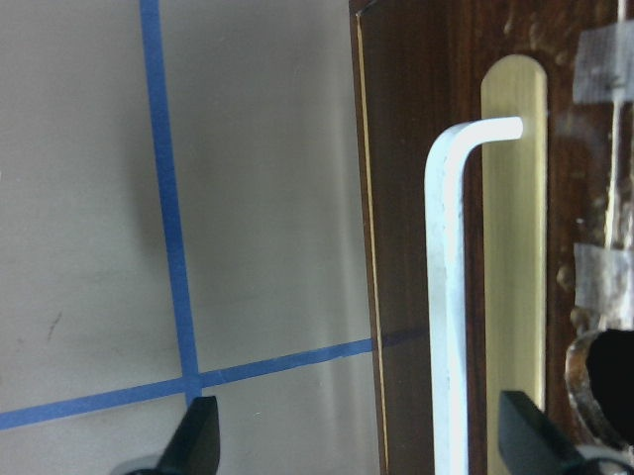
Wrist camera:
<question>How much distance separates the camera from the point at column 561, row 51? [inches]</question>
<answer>5.5 inches</answer>
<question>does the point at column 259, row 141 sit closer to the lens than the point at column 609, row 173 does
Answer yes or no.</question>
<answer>No</answer>
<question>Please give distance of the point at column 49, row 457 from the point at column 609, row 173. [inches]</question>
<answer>12.3 inches</answer>
